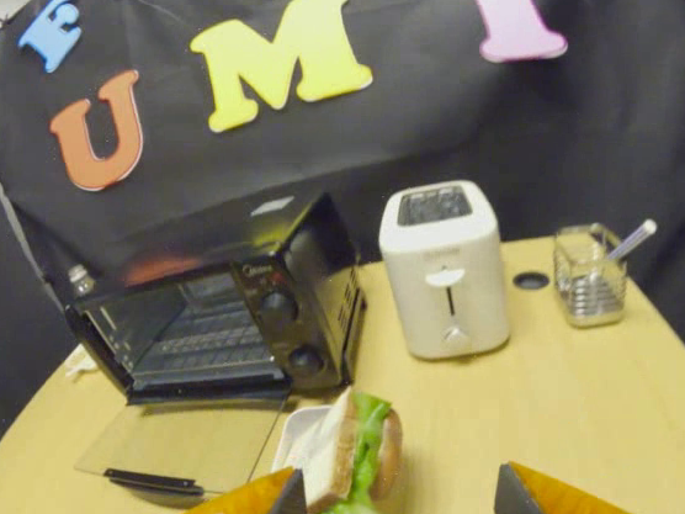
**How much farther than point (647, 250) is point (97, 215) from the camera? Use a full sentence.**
The additional distance from the camera to point (97, 215), beyond point (647, 250), is 215 mm.

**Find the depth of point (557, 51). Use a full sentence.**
By my estimate, point (557, 51) is 559 mm from the camera.

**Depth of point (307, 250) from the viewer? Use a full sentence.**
Point (307, 250) appears at a camera distance of 391 mm.

